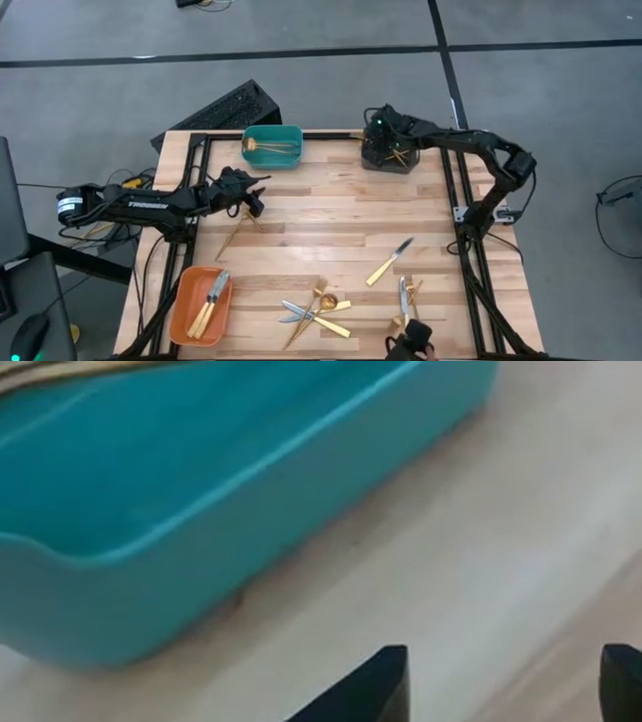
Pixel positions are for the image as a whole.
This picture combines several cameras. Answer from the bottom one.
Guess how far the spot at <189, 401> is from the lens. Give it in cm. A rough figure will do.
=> 25 centimetres
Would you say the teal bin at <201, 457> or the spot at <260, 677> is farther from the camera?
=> the teal bin at <201, 457>
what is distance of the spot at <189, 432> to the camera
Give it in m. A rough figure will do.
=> 0.25 metres
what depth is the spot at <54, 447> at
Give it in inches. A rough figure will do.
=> 10 inches
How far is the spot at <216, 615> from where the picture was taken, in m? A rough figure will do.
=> 0.20 metres
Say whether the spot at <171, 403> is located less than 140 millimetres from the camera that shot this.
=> no
